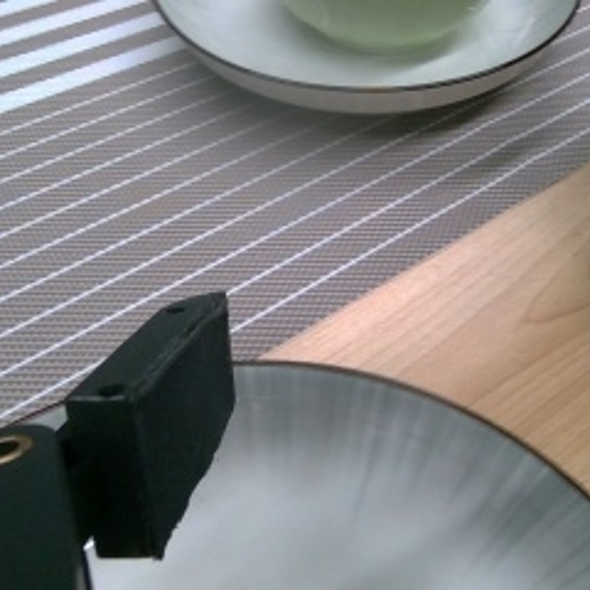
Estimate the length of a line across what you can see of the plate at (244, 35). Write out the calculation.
Physical size: about 12.3 cm
Opposite edges: (195, 56), (539, 56)
Apparent size = 539 - 195 = 344 px
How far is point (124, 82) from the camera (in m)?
0.22
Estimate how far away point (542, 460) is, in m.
0.10
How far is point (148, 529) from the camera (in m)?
0.07
